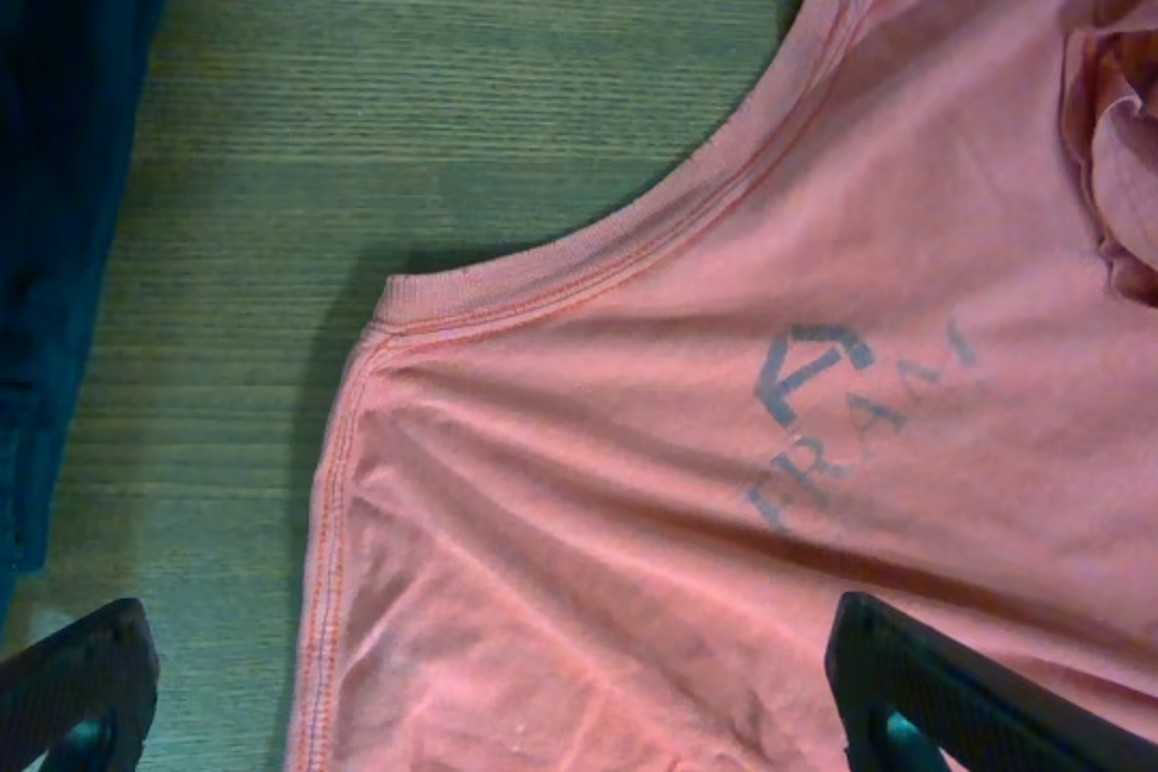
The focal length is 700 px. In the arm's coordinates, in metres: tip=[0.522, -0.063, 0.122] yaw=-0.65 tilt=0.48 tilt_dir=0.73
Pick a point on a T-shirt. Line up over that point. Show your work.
T-shirt: pixel (807, 389)
Where the gripper would land: (453, 499)
Gap right in the picture: about 0.118 m
Gap up in the picture: about 0.036 m
Picture right, in the arm's axes = (cos(yaw), sin(yaw)) = (cos(-0.65), sin(-0.65)) = (0.796, -0.605)
Picture up, in the arm's axes = (-sin(yaw), cos(yaw)) = (0.605, 0.796)
Move = gap right * picture right + gap up * picture up = 0.118 * (0.796, -0.605) + 0.036 * (0.605, 0.796) = (0.116, -0.043) m
Target = tip + move = (0.522, -0.063) + (0.116, -0.043) = (0.638, -0.106) m
Length of the move = sqrt(0.116^2 + (-0.043)^2) = 0.124 m
Lined up already (within 0.02 m)? 0.124 >= 0.02, so no
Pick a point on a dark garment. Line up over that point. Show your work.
Dark garment: pixel (46, 54)
Where the gripper would land: (453, 499)
Gap right in the picture: about -0.103 m
Gap up in the picture: about 0.115 m
Picture right, in the arm's axes = (cos(yaw), sin(yaw)) = (cos(-0.65), sin(-0.65)) = (0.796, -0.605)
Picture up, in the arm's axes = (-sin(yaw), cos(yaw)) = (0.605, 0.796)
Move = gap right * picture right + gap up * picture up = -0.103 * (0.796, -0.605) + 0.115 * (0.605, 0.796) = (-0.012, 0.154) m
Target = tip + move = (0.522, -0.063) + (-0.012, 0.154) = (0.510, 0.091) m
Length of the move = sqrt((-0.012)^2 + 0.154^2) = 0.154 m
Lined up already (within 0.02 m)? 0.154 >= 0.02, so no
